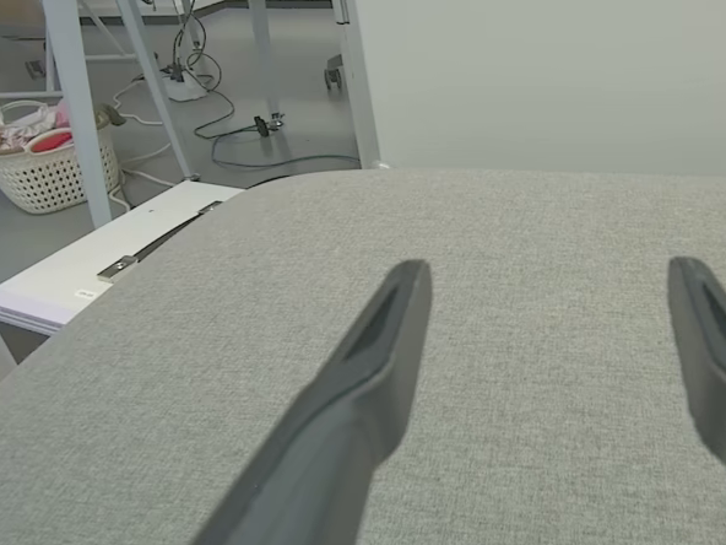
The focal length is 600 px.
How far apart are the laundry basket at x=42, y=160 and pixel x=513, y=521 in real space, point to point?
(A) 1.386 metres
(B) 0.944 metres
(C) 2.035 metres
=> (A) 1.386 metres
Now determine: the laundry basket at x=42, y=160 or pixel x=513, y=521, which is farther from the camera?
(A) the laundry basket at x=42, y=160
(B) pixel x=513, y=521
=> (A) the laundry basket at x=42, y=160
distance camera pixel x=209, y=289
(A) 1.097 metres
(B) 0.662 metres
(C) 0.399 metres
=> (C) 0.399 metres
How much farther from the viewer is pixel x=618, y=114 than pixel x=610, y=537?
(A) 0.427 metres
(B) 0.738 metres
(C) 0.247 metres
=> (A) 0.427 metres
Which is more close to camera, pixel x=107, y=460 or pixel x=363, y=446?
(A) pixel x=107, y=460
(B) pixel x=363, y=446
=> (B) pixel x=363, y=446
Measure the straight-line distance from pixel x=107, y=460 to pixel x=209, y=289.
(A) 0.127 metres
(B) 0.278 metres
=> (A) 0.127 metres
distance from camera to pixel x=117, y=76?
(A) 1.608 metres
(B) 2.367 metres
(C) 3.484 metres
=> (B) 2.367 metres
